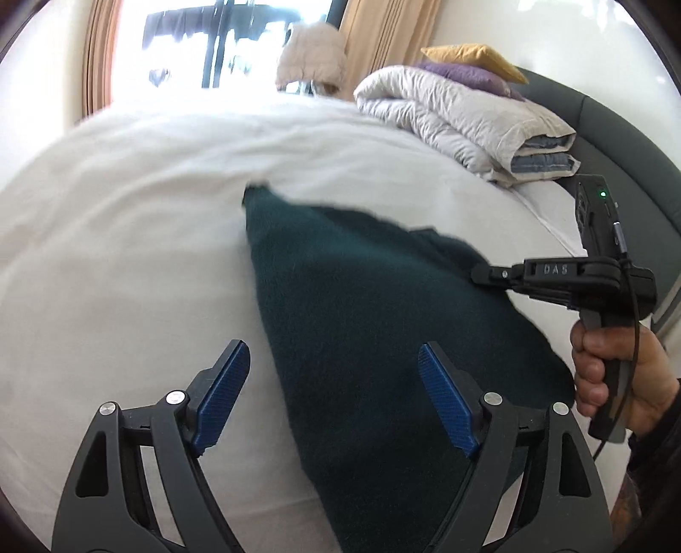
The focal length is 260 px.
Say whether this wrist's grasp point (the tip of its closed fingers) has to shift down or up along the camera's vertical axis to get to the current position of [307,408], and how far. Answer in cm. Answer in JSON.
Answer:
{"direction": "down", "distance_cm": 4.4}

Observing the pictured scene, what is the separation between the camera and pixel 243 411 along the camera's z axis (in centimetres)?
15.0

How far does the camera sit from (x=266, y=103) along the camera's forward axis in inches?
32.15

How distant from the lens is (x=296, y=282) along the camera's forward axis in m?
0.191

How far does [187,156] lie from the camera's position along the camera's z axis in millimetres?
379

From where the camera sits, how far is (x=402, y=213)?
0.392 m

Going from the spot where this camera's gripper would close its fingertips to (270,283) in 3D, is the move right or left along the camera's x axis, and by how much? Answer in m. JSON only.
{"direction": "left", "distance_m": 0.047}

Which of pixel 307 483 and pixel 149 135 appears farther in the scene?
pixel 149 135

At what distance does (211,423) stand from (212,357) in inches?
4.44

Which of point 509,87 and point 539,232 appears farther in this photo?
point 509,87

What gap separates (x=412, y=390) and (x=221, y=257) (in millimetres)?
201

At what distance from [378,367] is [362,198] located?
29.4cm

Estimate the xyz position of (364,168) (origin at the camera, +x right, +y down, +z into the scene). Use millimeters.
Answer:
(59, -204, 487)

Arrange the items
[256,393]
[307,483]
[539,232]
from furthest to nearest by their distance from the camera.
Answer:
[539,232] → [256,393] → [307,483]

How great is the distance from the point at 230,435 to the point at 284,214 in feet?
0.626

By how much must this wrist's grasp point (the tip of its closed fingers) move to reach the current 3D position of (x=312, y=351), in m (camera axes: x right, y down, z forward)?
(-0.013, 0.013, 0.029)

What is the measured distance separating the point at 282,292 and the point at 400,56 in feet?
8.388

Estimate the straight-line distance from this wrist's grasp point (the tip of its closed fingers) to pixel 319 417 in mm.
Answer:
49

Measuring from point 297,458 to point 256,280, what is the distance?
0.443ft

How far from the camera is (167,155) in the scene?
0.368 m

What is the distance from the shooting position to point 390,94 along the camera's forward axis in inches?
39.96

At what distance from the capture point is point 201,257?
23.2cm

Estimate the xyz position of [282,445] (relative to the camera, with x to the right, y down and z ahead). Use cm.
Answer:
(-3.2, 10.7, 13.9)

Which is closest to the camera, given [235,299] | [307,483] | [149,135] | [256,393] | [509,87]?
[307,483]

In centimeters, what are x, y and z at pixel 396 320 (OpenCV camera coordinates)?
(4.3, 3.3, 17.8)

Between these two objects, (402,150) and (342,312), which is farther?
(402,150)

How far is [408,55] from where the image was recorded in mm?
1737
